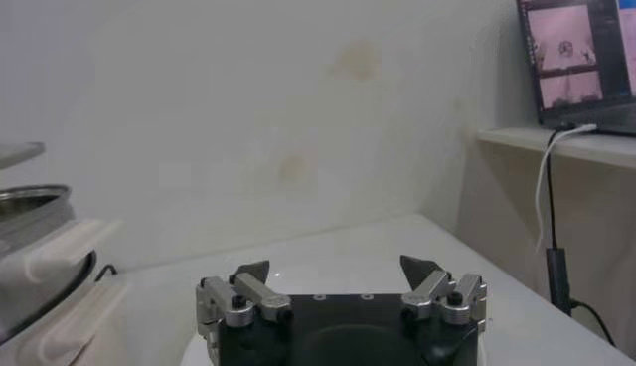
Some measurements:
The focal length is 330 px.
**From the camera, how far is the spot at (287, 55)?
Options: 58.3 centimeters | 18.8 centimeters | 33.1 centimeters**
58.3 centimeters

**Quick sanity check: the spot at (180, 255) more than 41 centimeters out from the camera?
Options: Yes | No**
Yes

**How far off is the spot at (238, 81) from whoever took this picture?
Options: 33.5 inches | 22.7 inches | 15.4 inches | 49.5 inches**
22.7 inches

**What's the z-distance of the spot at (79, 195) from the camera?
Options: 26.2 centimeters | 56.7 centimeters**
56.7 centimeters

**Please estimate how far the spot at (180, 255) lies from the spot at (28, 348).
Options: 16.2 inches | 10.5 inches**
16.2 inches

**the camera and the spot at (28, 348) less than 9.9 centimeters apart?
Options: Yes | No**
No

